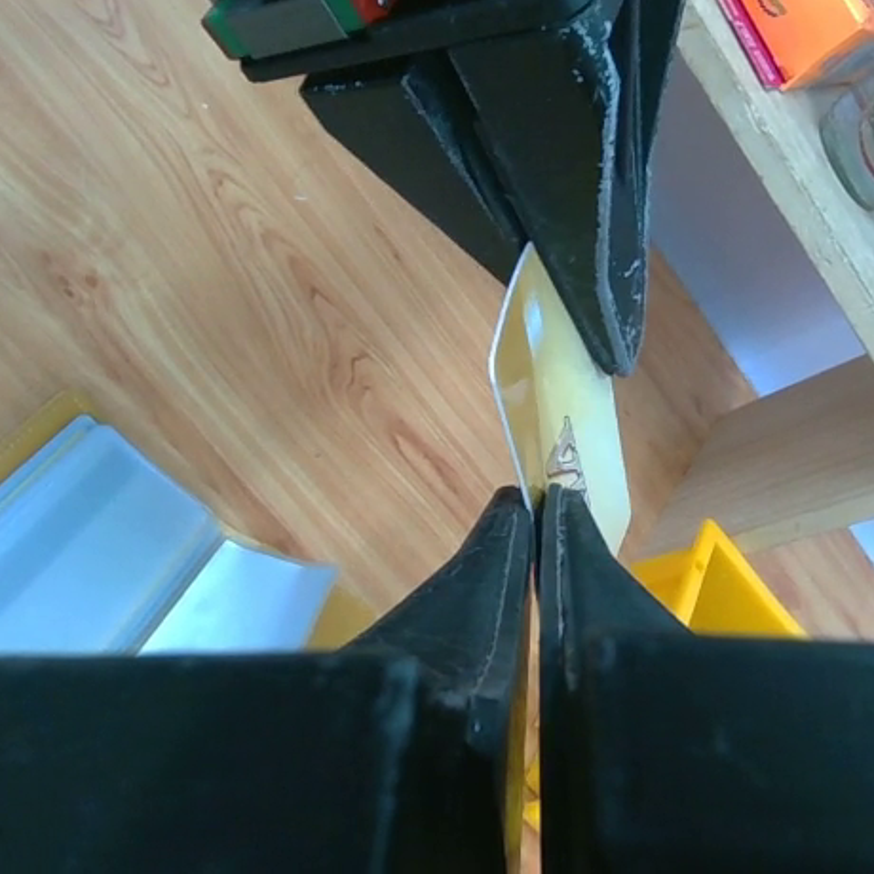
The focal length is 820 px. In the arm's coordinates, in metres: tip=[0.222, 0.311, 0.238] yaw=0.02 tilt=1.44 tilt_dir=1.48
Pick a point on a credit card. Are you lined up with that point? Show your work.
Credit card: at (553, 388)
Spot straight below the gripper: (111, 694)
Offset right in the picture ≈ -0.002 m
Offset up in the picture ≈ 0.018 m
Picture right, in the arm's axes = (cos(yaw), sin(yaw)) = (cos(0.02), sin(0.02)) = (1.000, 0.020)
Picture up, in the arm's axes = (-sin(yaw), cos(yaw)) = (-0.020, 1.000)
Move = offset right × picture right + offset up × picture up = -0.002 × (1.000, 0.020) + 0.018 × (-0.020, 1.000) = (-0.002, 0.018) m
Target = tip + move = (0.222, 0.311) + (-0.002, 0.018) = (0.220, 0.329) m
Length of the move = √((-0.002)² + 0.018²) = 0.018 m
Lined up (within 0.02 m)? 0.018 < 0.02, so yes
